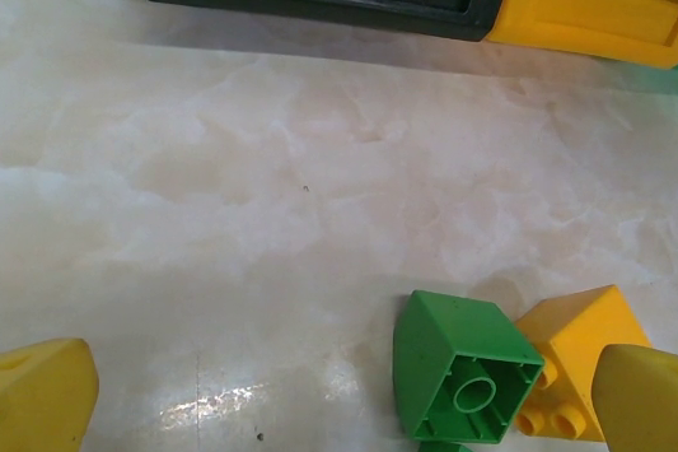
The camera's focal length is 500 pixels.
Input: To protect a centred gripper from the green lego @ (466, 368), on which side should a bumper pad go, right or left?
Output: Right.
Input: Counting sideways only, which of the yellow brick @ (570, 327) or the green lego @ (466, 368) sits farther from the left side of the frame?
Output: The yellow brick.
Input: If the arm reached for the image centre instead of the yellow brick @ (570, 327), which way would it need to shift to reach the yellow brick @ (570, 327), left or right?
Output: Right.
